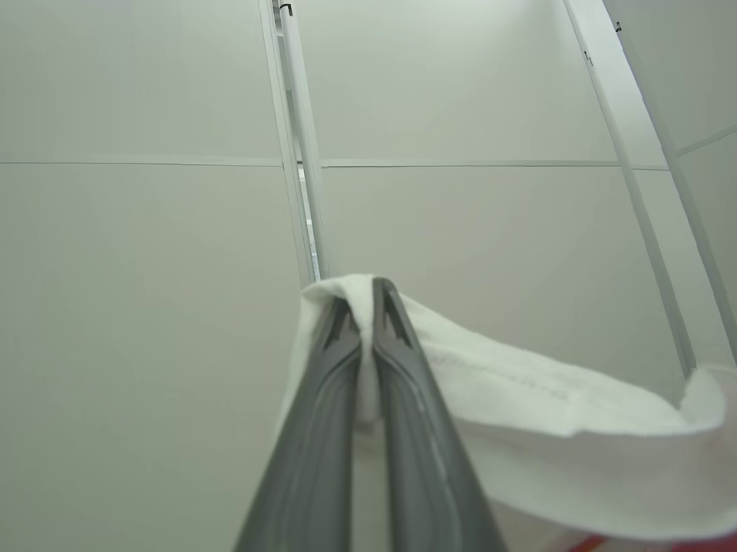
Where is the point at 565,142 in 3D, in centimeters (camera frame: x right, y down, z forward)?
(55.4, -37.5, 102.6)

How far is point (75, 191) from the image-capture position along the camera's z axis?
645 millimetres

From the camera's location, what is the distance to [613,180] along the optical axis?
3.442 ft

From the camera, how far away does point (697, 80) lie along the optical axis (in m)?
0.98

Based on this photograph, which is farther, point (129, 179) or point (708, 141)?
point (708, 141)

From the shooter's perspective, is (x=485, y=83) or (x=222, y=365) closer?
(x=222, y=365)

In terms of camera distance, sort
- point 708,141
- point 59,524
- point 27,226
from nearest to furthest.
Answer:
point 59,524 → point 27,226 → point 708,141

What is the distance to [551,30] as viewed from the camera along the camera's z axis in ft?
3.61

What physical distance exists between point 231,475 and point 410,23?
1.11 meters

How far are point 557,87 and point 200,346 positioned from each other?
3.793 feet

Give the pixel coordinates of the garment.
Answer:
(576, 452)

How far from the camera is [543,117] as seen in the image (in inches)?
40.18

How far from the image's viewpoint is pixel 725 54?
2.960 feet

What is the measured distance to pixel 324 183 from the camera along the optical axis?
799 mm

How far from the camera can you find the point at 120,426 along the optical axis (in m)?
0.59

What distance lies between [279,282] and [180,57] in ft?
1.69

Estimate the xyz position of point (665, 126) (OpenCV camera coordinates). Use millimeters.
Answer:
(892, -449, 1069)

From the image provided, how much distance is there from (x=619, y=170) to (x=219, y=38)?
1116 mm
